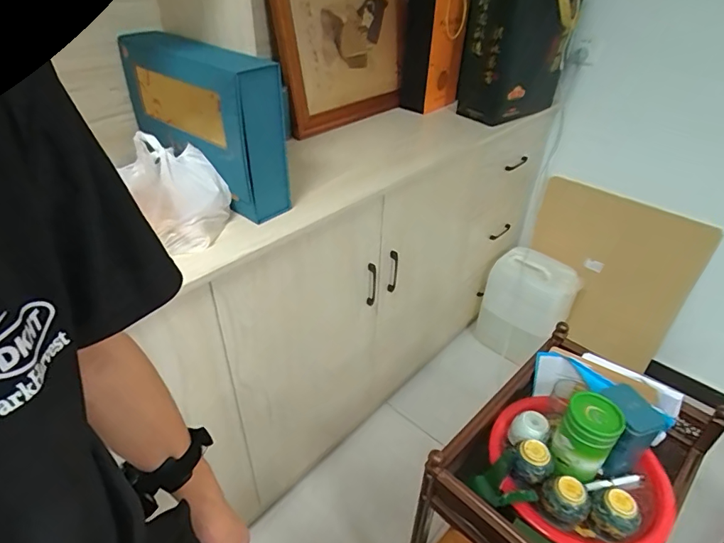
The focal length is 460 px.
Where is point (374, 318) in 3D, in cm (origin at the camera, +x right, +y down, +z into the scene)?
(3.4, 12.5, 120.9)

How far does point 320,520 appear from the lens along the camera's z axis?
1.24 metres

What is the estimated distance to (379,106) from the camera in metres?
1.30

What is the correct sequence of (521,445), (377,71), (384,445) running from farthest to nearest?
(384,445) → (377,71) → (521,445)

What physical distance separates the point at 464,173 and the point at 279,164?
0.69 m

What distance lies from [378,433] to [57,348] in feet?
4.26

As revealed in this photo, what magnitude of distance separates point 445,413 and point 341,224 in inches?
33.64

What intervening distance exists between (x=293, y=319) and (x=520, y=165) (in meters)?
0.86

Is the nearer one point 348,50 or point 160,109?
point 160,109

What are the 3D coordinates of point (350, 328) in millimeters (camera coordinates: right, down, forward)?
(-28, 140, 1115)

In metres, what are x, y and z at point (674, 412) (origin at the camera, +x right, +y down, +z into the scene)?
(0.580, 0.262, 0.847)

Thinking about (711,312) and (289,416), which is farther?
(711,312)

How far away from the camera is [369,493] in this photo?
4.260 ft

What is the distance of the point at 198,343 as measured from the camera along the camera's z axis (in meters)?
0.81

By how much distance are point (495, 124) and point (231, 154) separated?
77.6 centimetres

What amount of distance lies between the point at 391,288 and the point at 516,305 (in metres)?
0.64

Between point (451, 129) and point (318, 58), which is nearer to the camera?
point (318, 58)

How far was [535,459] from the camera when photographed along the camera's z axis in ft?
2.46

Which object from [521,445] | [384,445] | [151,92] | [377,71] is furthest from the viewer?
[384,445]

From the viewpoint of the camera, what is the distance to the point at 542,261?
1.52 meters

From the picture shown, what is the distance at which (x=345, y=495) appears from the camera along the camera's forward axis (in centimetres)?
129.2

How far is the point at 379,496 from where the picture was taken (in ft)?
4.23

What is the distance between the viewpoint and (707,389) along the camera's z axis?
153.8 cm
